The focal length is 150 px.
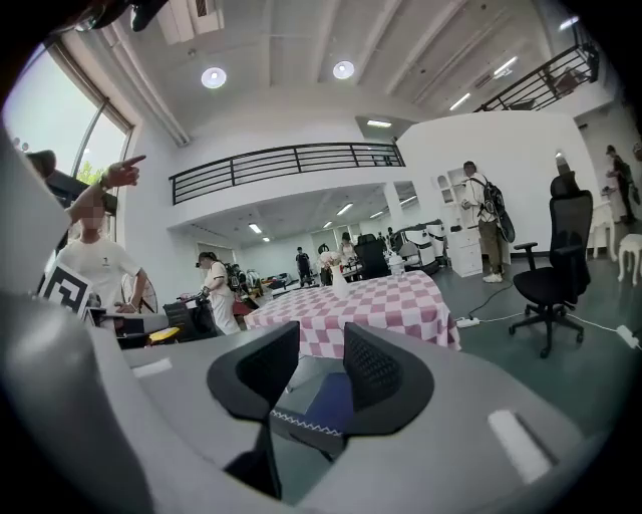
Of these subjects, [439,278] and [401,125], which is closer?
[439,278]

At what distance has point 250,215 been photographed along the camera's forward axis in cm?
390.7

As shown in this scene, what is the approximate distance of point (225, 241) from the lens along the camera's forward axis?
17.481 ft

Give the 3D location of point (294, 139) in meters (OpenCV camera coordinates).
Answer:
(-0.638, -2.797, 3.232)

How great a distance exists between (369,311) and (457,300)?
1824 millimetres

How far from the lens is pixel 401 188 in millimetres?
4056

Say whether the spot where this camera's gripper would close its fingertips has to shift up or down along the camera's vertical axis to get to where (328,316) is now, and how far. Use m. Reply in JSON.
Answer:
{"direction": "down", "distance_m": 0.259}

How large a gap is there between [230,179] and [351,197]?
10.778 ft

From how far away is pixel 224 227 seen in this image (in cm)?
423.6

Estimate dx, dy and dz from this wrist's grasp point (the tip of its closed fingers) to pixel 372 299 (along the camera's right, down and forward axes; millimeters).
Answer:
(279, 196, 632)

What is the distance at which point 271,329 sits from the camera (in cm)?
8.7

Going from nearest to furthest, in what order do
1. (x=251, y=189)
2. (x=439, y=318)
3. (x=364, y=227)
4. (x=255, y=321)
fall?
(x=439, y=318) → (x=255, y=321) → (x=251, y=189) → (x=364, y=227)

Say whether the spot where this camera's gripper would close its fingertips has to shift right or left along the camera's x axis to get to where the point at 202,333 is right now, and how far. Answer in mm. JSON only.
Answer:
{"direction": "left", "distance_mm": 1887}

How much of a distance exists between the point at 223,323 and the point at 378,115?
21.244 ft

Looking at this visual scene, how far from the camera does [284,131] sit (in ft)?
10.46

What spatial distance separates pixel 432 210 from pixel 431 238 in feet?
2.32

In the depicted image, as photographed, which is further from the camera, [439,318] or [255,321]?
[255,321]

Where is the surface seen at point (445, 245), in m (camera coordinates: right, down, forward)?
(2.802, -0.134, 2.802)

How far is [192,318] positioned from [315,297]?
7.109ft

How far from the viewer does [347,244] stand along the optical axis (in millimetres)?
3326

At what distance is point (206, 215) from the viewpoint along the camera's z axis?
2619 mm

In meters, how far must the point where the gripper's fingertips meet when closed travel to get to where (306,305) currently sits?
0.87

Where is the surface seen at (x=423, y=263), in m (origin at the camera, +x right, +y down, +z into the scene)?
(1.990, 0.231, 2.569)

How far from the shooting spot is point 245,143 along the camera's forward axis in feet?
9.78

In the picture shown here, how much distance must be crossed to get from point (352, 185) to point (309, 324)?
333.1 cm

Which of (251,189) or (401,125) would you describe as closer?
(251,189)

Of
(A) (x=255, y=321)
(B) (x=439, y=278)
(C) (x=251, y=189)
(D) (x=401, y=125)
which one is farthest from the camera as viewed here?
(D) (x=401, y=125)
